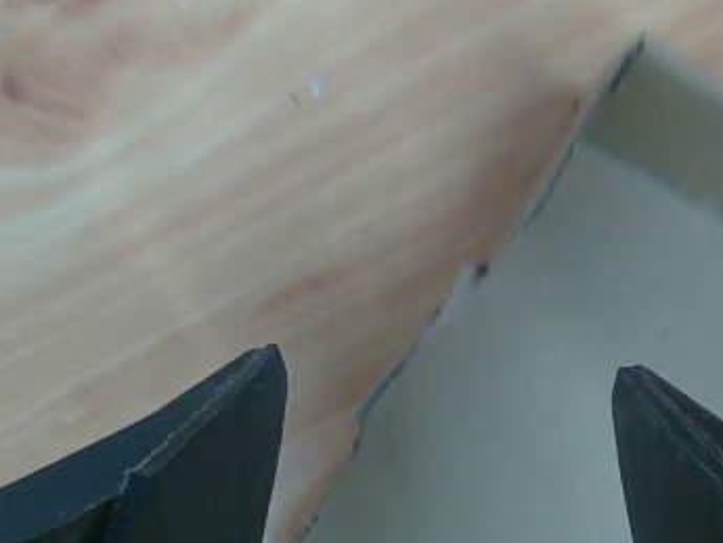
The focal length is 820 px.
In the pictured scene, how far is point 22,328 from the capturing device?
11.08 inches

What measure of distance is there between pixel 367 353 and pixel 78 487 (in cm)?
19.0

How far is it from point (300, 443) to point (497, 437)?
0.065 metres

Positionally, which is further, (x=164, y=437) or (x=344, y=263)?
(x=344, y=263)

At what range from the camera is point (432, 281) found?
10.88 inches

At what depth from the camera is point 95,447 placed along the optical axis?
0.333ft

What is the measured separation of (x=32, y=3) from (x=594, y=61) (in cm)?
19.4

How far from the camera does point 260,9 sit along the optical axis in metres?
0.285

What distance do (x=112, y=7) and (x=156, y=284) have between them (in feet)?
0.315

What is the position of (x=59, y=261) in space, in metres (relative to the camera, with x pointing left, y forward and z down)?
(0.099, 0.282, -0.003)

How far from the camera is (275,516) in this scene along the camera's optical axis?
10.75 inches

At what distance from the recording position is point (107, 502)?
8.3 centimetres

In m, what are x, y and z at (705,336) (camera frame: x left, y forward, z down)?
(-0.118, 0.269, 0.022)

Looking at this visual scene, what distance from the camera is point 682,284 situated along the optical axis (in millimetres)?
271

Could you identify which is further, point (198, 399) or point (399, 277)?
point (399, 277)

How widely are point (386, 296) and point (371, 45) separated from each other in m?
0.087

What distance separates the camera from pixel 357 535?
0.887ft

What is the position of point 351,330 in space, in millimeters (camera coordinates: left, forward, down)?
(3, 276, 20)

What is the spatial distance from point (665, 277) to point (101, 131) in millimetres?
197

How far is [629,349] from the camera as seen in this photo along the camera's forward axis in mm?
270
